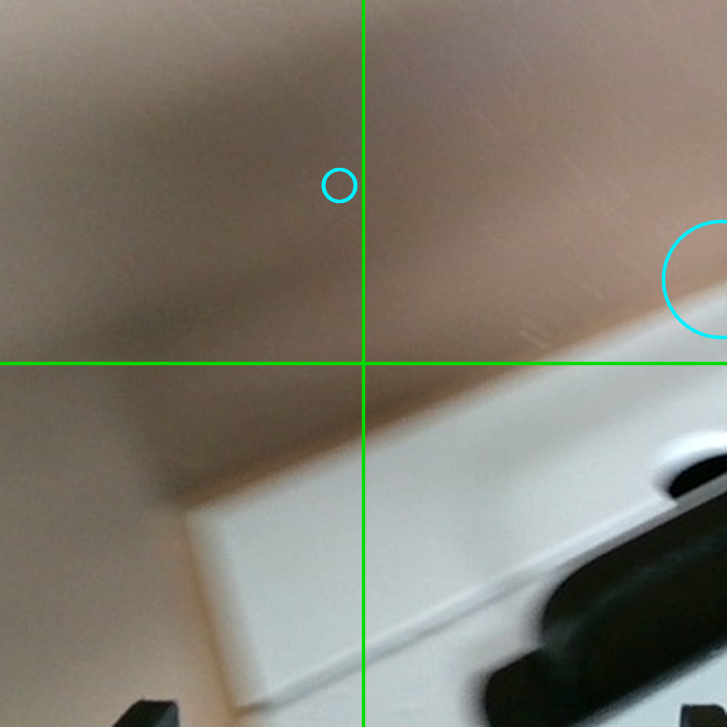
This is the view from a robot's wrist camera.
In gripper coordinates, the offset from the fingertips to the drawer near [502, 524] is 0.6 inches to the right, 0.3 inches up and 5.1 inches forward.
